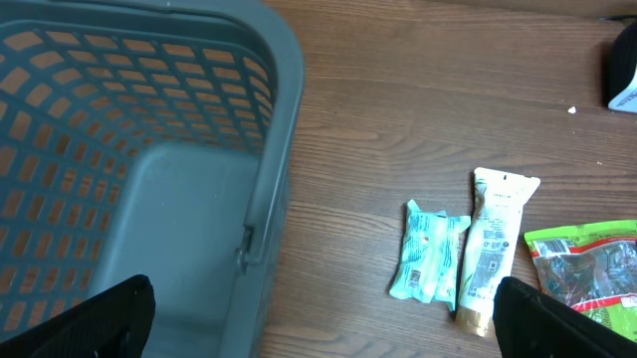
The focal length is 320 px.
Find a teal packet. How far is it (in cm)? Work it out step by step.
Position in the image: (428, 268)
Opposite edges: (421, 301), (440, 212)
Size in pixels = sqrt((440 - 421)^2 + (301 - 212)^2) = 91 px
True size: about 11.4 cm
Depth = focal length * true size / size in pixels = 320 * 11.4 / 91 = 40.1 cm
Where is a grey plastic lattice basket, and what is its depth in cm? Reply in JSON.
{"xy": [151, 86], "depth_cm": 32.1}
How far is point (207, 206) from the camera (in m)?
0.443
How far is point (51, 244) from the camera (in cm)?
34.9
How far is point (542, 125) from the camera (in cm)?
47.3
